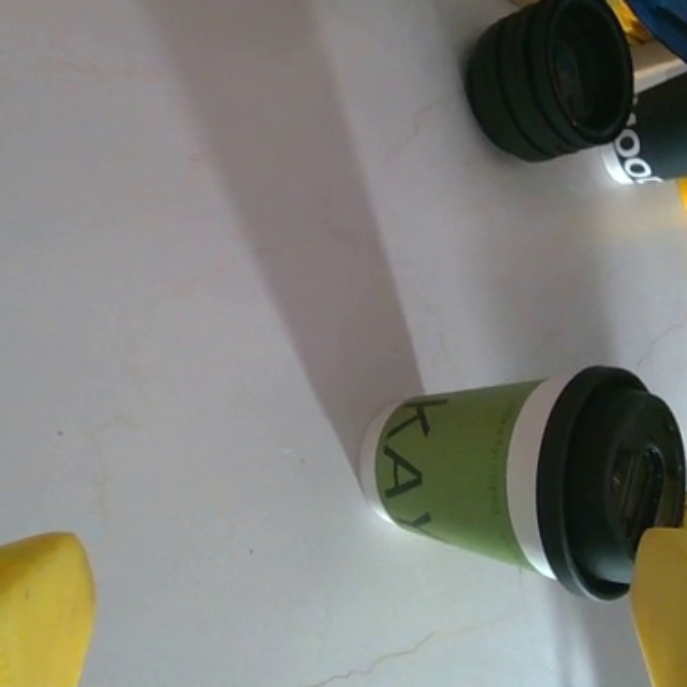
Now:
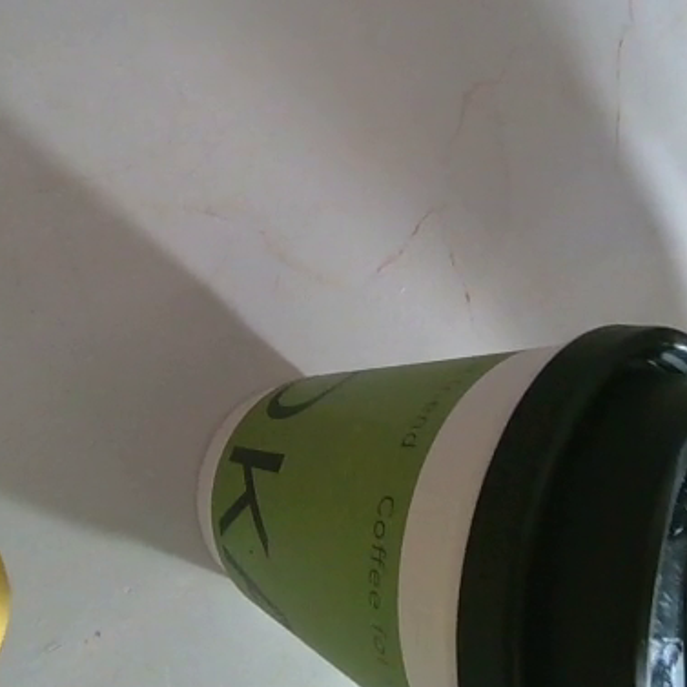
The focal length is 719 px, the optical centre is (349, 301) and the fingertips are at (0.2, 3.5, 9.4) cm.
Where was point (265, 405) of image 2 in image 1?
[404, 406]
